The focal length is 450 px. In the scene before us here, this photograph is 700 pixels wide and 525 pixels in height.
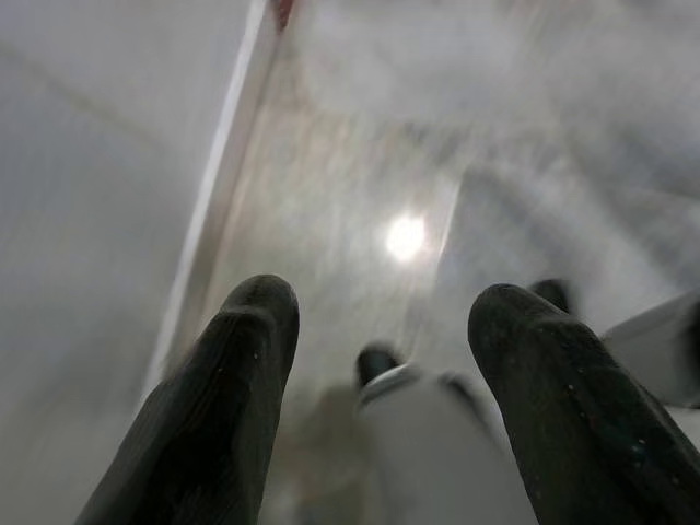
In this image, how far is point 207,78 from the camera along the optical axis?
537 mm

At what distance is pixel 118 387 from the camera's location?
1.658 ft

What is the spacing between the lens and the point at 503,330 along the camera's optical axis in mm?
87

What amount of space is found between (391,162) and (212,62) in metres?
0.285

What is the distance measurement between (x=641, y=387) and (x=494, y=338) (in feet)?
0.098

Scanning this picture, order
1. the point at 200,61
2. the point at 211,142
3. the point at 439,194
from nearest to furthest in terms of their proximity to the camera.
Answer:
the point at 200,61 → the point at 211,142 → the point at 439,194

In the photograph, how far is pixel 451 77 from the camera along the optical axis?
0.694 meters

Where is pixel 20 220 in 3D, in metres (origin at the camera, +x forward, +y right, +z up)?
(0.315, -0.236, 0.029)

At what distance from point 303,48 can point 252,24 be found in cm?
10.7

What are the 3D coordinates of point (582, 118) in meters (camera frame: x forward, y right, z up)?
(0.684, 0.352, 0.220)

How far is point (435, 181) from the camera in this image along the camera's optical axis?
68.2 cm

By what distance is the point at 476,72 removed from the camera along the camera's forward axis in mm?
694

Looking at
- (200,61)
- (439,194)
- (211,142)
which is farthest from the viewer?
(439,194)

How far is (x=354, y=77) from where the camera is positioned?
27.51 inches

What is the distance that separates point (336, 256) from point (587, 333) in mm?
608

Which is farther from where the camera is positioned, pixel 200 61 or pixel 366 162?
pixel 366 162

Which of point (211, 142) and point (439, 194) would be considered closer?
point (211, 142)

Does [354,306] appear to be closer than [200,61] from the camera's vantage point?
No

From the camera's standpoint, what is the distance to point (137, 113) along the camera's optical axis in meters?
0.422

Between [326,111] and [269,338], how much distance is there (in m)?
0.668

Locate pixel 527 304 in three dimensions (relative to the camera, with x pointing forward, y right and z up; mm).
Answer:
(87, 34, -8)

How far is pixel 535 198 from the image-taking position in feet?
2.216

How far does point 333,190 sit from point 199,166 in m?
0.201
